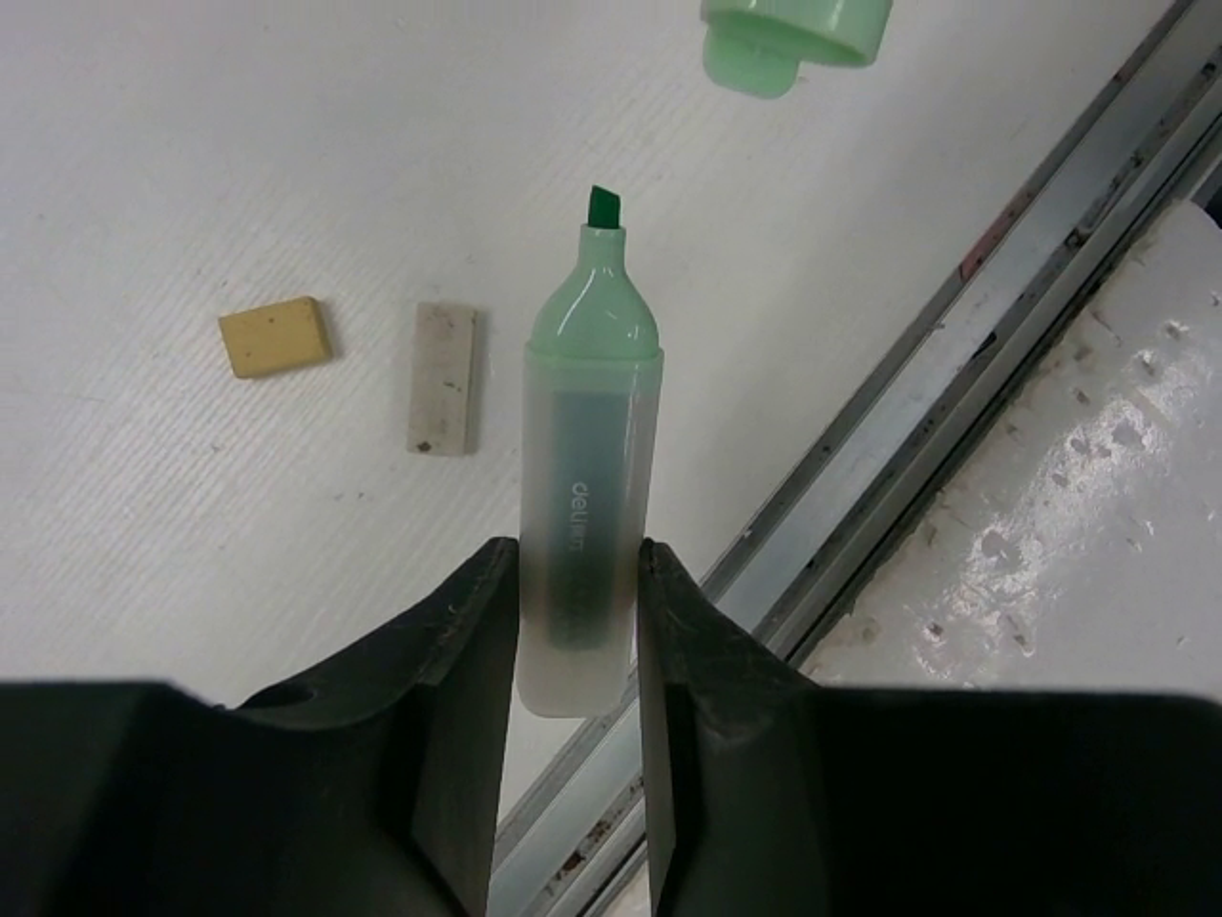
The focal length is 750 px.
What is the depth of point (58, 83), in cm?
25.5
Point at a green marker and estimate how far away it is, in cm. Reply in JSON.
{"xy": [592, 352], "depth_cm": 12.1}
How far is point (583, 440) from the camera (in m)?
0.127
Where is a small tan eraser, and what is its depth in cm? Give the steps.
Position in the image: (281, 335)
Edge pixels: (227, 349), (323, 326)
Apparent size = √((323 − 227)² + (349 − 326)²) = 99 px
Physical size ≈ 3.4 cm
Depth = focal length × physical size / apparent size = 750 × 3.4 / 99 = 25.8 cm
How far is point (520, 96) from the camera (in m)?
0.270
